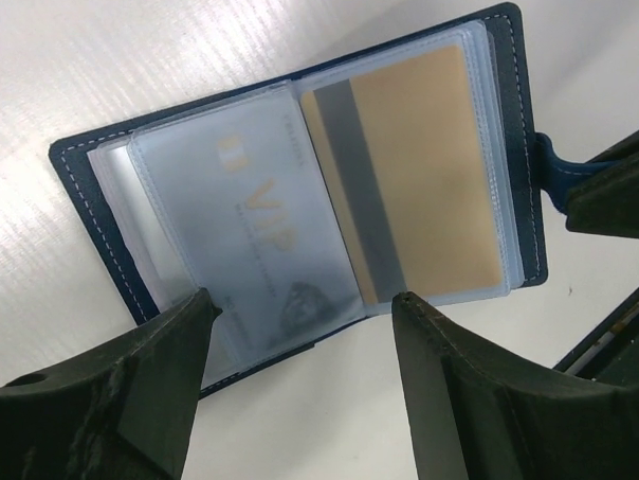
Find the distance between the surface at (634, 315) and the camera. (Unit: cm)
From the lens, the surface at (634, 315) is about 25.6 centimetres away.
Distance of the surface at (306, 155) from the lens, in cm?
From where the picture was taken, the surface at (306, 155) is about 14.4 centimetres away.
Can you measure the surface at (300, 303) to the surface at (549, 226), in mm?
The real-world distance between the surface at (300, 303) and the surface at (549, 226) is approximately 139 millimetres.
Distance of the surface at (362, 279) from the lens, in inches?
The camera sees the surface at (362, 279) at a depth of 6.3 inches.
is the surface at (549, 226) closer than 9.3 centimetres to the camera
No
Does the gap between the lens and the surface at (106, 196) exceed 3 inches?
Yes
